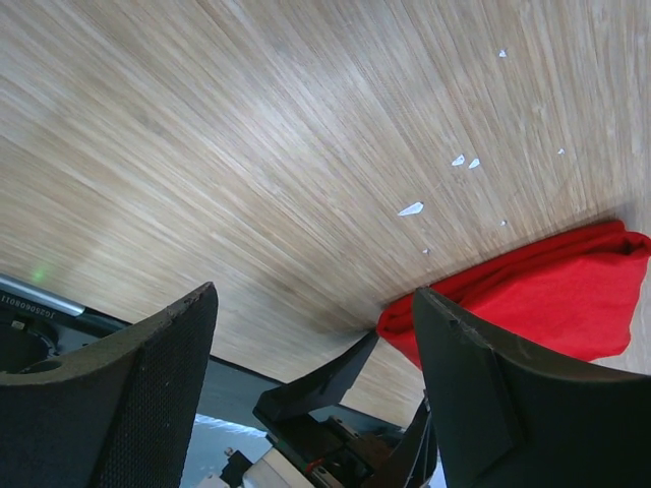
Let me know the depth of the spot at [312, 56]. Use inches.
Around 6.6 inches.

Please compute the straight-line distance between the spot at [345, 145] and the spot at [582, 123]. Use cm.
Around 13.0 centimeters.

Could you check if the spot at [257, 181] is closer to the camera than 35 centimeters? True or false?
True.

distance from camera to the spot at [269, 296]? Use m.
Around 0.300 meters.

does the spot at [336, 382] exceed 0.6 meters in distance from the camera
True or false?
False.

